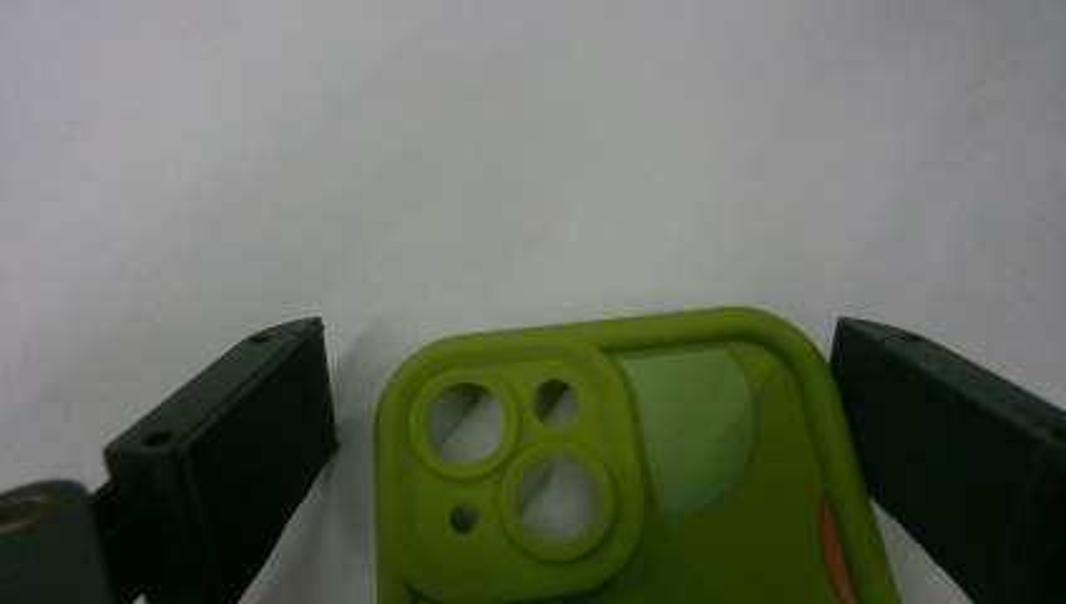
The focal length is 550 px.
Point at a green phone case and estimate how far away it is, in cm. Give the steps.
Position in the image: (617, 459)
Endpoints: (375, 455), (853, 455)
Size in pixels = 853 - 375 = 478 px
True size ≈ 7.7 cm
Distance from the camera = focal length · true size / size in pixels = 550 · 7.7 / 478 = 8.9 cm
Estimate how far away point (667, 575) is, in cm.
8.6
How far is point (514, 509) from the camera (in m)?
0.09
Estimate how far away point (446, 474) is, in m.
0.09
